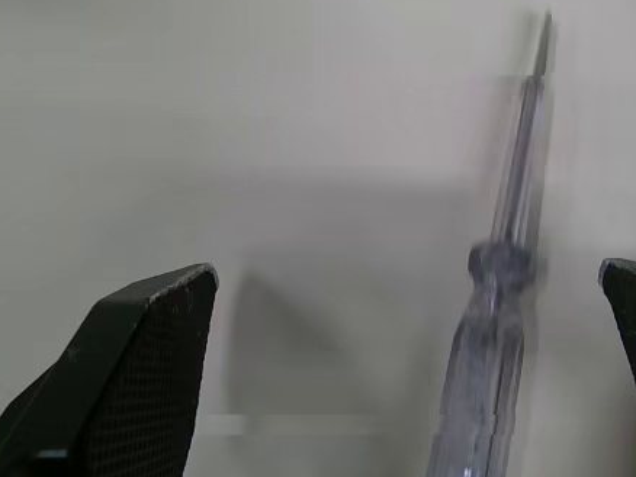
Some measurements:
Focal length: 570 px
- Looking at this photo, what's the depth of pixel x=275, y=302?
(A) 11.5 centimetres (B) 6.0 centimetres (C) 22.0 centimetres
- A
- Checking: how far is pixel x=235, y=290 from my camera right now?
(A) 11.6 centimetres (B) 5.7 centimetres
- A
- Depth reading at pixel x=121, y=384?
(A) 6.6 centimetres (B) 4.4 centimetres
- A
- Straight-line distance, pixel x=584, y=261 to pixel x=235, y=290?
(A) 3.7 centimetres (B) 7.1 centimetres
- B
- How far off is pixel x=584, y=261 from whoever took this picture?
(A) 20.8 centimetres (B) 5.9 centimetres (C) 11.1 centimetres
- C
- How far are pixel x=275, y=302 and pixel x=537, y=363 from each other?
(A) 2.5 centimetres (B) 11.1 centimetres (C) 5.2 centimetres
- C
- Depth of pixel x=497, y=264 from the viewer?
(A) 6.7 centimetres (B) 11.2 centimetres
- B
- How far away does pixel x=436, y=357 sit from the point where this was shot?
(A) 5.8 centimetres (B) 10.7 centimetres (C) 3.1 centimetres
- B
